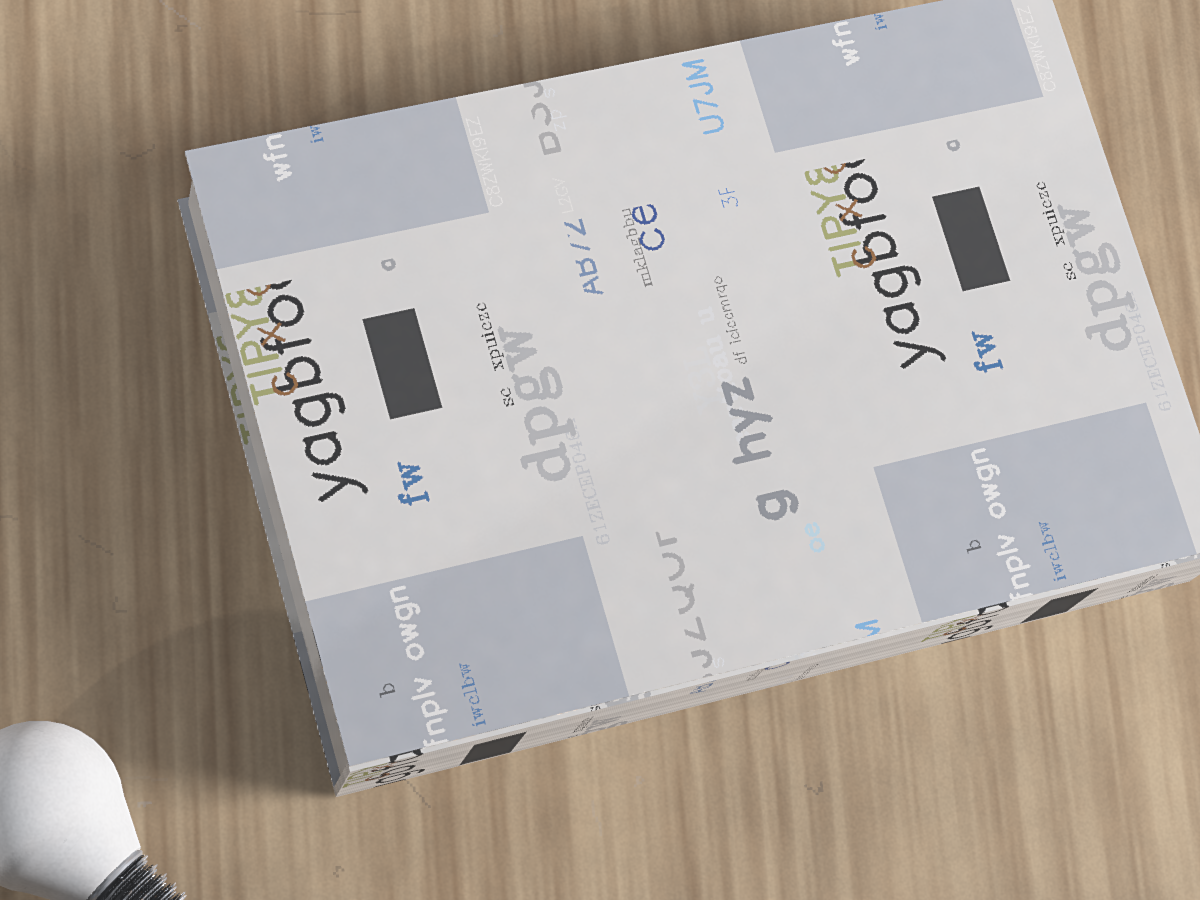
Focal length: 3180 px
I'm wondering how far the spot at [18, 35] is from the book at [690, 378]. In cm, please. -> 17.0 centimetres
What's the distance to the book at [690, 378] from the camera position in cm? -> 68.2 centimetres
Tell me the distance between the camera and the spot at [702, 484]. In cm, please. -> 67.6 centimetres
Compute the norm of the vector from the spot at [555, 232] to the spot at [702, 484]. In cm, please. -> 6.4 centimetres
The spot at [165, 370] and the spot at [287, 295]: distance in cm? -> 3.9 centimetres
